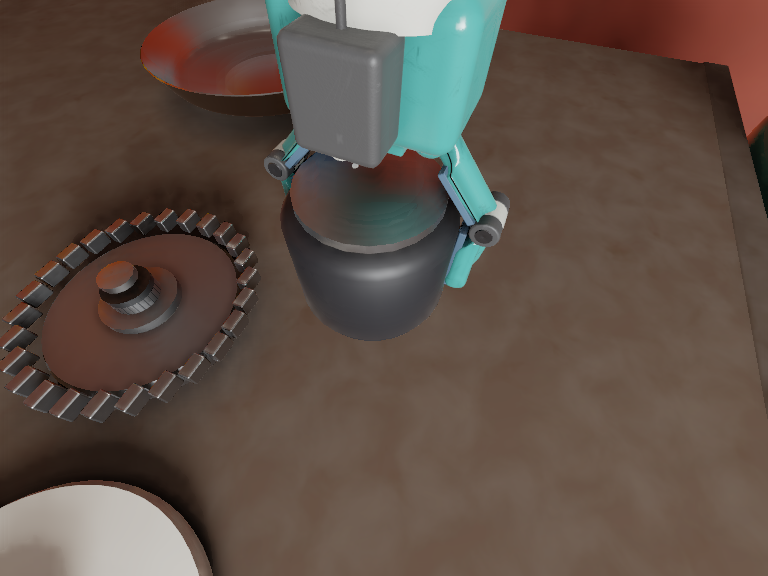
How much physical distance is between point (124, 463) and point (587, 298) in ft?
1.28

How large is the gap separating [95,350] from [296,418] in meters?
0.16

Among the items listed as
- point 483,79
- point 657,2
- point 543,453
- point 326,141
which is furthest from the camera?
point 657,2

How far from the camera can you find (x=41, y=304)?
31.5 centimetres

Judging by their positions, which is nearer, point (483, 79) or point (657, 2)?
point (483, 79)

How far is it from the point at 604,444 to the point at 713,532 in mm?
73

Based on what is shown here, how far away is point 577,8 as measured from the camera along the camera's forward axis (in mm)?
1219

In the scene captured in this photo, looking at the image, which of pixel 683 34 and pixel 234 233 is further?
pixel 683 34

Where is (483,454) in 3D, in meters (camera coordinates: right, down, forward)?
(0.071, 0.118, 0.248)

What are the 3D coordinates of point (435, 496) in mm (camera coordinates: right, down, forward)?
(34, 139, 234)

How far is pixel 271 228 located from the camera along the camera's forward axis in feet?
1.20

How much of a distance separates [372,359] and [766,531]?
27.9cm

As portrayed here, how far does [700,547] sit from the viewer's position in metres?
0.22

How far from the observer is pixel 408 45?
10.3cm

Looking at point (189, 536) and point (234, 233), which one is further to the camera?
point (234, 233)

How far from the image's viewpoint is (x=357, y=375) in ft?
0.92

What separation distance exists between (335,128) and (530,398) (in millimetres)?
245

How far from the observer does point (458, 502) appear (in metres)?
0.23

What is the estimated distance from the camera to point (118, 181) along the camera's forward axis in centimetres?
40.7

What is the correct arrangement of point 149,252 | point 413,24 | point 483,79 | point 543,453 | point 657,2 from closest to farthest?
point 413,24 < point 483,79 < point 543,453 < point 149,252 < point 657,2

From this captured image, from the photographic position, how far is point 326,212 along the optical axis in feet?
0.50

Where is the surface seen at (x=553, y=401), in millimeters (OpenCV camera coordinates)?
(130, 87, 268)

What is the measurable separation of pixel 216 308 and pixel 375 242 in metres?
0.20
